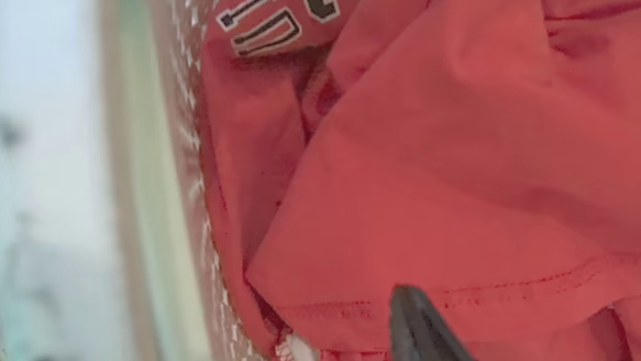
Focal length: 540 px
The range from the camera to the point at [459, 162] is 14.9 cm.
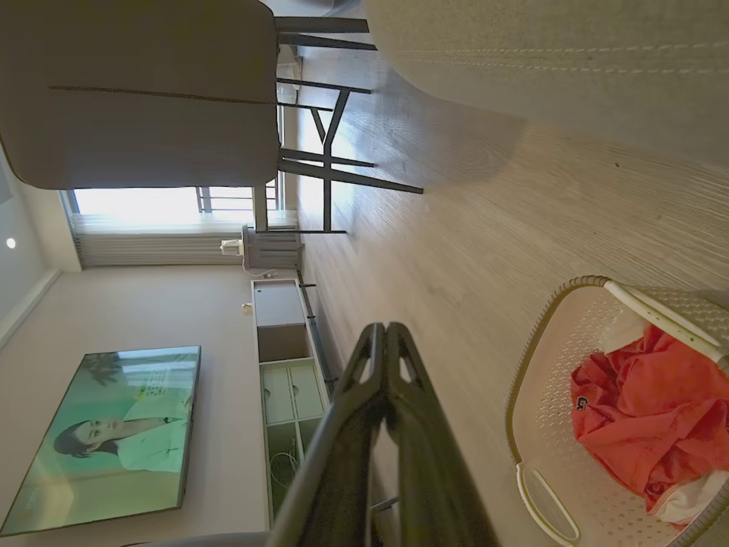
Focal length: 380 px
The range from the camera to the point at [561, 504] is 44.8 cm.
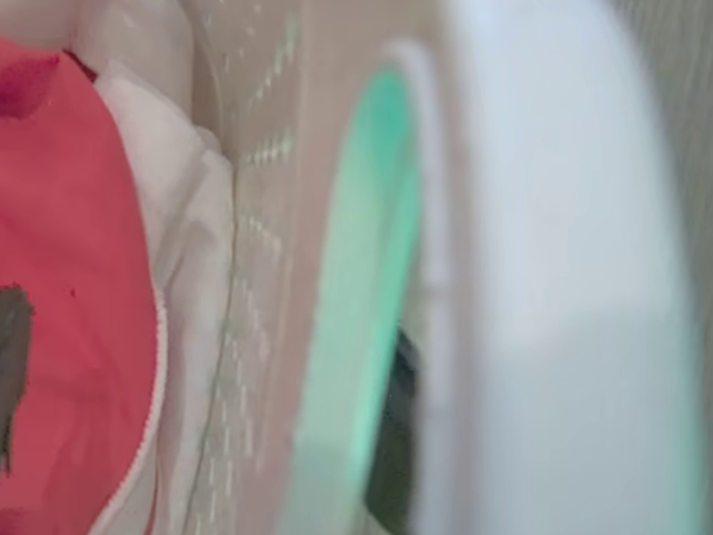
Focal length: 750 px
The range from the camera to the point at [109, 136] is 14.4 cm.
